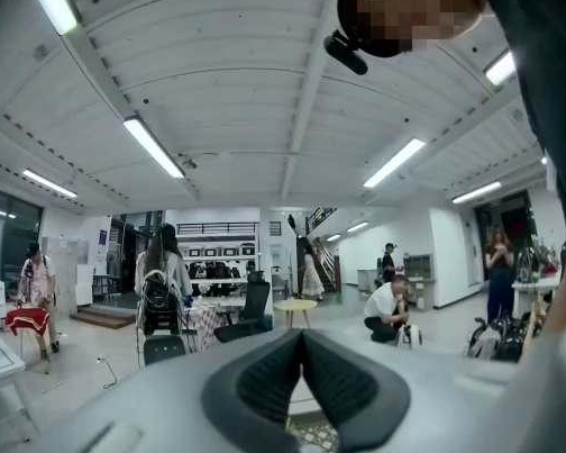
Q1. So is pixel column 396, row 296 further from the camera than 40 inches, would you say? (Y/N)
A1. Y

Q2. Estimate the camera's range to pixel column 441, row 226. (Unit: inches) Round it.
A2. Around 126 inches.

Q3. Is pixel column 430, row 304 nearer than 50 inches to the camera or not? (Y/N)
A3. N

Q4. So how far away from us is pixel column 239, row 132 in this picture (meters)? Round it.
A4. Somewhere near 2.07 meters.

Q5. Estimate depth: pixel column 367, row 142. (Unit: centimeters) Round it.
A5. Roughly 220 centimeters from the viewpoint.

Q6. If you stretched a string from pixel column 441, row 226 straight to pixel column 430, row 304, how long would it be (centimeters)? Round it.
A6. Straight line: 194 centimeters.

